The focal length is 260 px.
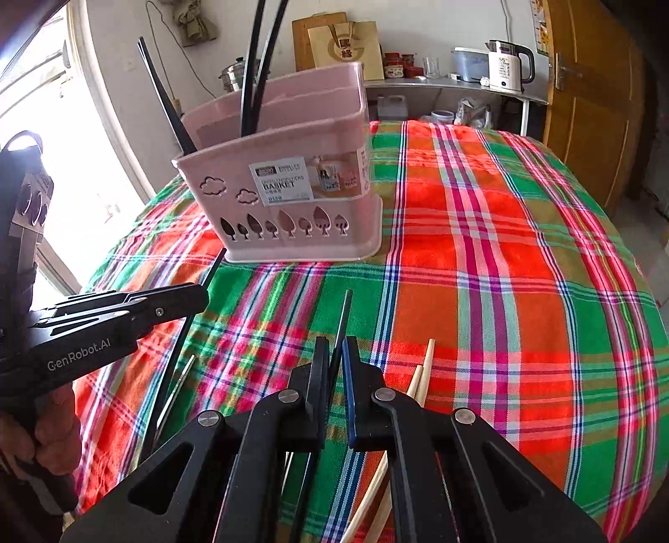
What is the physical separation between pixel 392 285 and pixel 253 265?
120 millimetres

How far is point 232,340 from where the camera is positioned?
171mm

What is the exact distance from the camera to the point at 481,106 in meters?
0.920

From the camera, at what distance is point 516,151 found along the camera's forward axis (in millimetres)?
290

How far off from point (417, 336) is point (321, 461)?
0.092m

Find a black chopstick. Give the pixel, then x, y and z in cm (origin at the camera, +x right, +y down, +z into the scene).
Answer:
[215,267], at (-10.8, -1.2, 22.1)

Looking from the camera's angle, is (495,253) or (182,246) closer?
(495,253)

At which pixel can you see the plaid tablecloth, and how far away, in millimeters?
[501,272], 161 millimeters

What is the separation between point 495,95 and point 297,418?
1549 mm

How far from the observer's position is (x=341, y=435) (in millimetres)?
119

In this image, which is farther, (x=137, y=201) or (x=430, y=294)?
(x=137, y=201)

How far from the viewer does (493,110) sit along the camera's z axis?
0.943m

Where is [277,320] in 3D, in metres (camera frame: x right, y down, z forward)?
(-0.038, 0.028, 0.173)

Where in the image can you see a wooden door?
[593, 104]

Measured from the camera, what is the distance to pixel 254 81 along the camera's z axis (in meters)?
0.112

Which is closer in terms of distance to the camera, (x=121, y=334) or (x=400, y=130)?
(x=121, y=334)

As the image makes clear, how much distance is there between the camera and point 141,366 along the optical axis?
0.546ft

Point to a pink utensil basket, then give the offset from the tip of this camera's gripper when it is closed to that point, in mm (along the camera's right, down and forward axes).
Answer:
(292, 188), offset (-28, -98, 33)

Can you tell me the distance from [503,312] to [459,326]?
35 mm

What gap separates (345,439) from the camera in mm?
118

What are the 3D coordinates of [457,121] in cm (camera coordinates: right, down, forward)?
(64.8, -82.7, 103.4)

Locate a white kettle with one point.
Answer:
(508, 66)

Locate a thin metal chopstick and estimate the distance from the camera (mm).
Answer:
(180, 384), 153 mm
